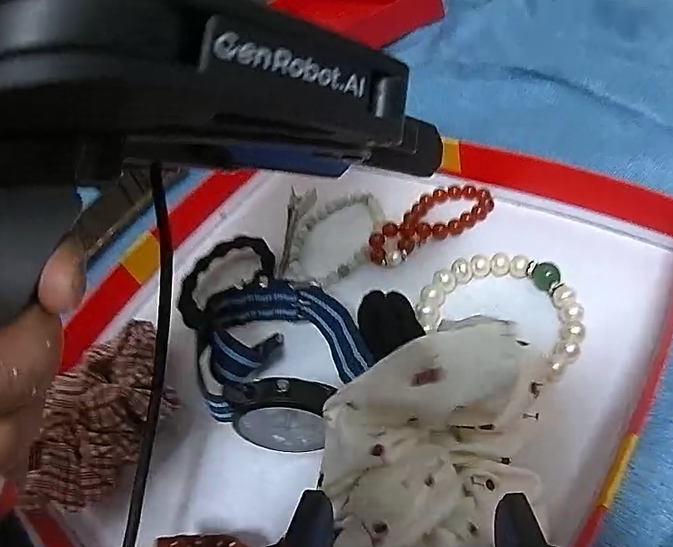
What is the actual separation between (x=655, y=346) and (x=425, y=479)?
4.44 inches

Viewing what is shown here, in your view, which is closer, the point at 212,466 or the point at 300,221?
the point at 212,466

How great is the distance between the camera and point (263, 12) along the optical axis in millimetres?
75

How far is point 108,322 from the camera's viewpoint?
0.908 ft

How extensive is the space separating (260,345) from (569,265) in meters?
0.138

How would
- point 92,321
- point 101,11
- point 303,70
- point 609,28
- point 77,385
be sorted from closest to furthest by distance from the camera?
point 101,11 < point 303,70 < point 77,385 < point 92,321 < point 609,28

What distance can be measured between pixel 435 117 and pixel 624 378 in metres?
0.220

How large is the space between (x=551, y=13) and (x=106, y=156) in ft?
1.473

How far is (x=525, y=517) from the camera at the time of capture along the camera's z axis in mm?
94

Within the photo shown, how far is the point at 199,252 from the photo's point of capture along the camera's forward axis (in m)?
0.300

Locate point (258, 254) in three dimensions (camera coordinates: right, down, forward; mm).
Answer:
(-41, -11, 271)

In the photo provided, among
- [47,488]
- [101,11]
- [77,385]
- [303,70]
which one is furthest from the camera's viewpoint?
[77,385]

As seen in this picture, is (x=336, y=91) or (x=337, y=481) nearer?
(x=336, y=91)

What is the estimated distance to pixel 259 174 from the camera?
33.2cm

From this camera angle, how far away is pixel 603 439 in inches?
5.93

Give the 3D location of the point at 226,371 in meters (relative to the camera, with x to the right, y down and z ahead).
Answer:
(-0.044, 0.038, 0.199)

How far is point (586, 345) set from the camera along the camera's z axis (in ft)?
0.583

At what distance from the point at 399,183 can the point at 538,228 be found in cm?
8.5

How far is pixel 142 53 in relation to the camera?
2.54 inches

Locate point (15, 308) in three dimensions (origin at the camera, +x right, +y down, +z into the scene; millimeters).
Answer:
(-67, 4, 92)

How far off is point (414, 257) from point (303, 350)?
6.7cm

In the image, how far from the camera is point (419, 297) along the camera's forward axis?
22.0 centimetres

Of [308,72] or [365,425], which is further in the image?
[365,425]
